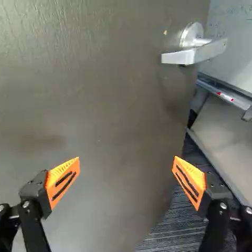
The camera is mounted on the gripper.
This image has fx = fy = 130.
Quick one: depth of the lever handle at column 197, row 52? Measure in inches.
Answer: about 7.6 inches
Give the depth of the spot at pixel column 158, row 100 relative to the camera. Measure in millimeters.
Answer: about 262 millimeters
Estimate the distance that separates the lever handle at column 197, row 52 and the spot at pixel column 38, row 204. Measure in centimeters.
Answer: about 27.0 centimeters
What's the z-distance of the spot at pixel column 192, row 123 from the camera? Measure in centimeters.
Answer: about 151.2 centimeters
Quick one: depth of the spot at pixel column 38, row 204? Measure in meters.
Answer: about 0.102 meters
